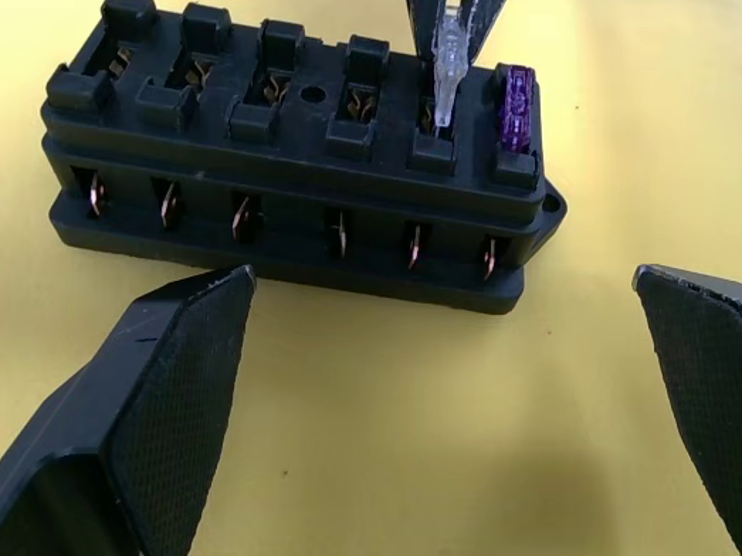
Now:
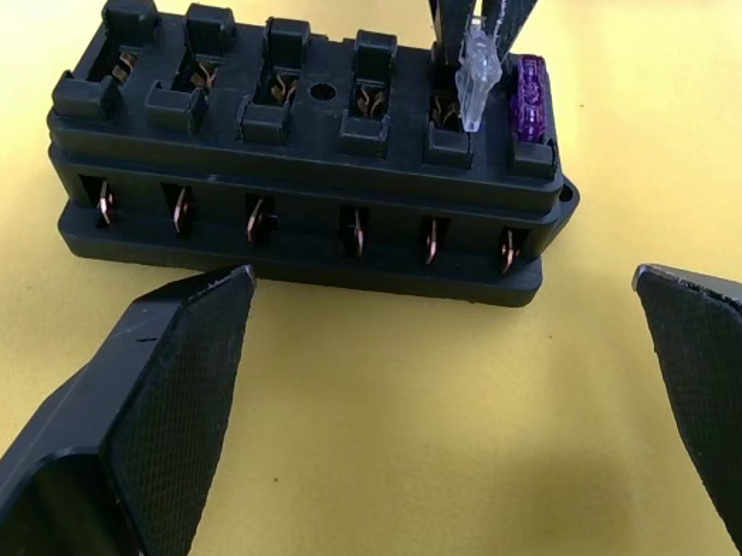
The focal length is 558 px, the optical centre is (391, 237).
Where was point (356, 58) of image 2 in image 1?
[348, 63]
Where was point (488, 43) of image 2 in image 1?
moved
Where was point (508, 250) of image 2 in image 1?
[490, 258]
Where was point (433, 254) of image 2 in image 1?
[415, 259]
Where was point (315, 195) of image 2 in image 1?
[302, 195]
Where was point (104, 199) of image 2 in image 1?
[94, 190]
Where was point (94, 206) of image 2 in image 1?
[85, 197]
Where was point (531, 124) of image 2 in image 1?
[515, 134]
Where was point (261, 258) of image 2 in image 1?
[249, 256]
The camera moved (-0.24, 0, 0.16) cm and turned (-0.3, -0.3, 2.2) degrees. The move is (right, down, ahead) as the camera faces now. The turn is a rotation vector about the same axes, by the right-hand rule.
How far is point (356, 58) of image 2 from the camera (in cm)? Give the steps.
Match in image 1: (348, 63)
Lens distortion: small
With the camera's turn undone = (348, 63) rotated by (0.3, 0.3, -2.2) degrees = (344, 62)
Shift in x = 344 - 356 = -12 px
Pixels from centre = 344 - 391 = -47 px
Depth = (focal length · move right - pixels from centre · move ahead) / shift = (558 · (-0.24) - (-47) · 0.16) / (-12) = (-133.92 - (-7.52)) / (-12) = -126.4 / (-12) = 10.5 cm
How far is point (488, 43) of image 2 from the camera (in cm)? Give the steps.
Match in image 1: it moved, so can't triangulate
Estimated depth ≈ 9.7 cm
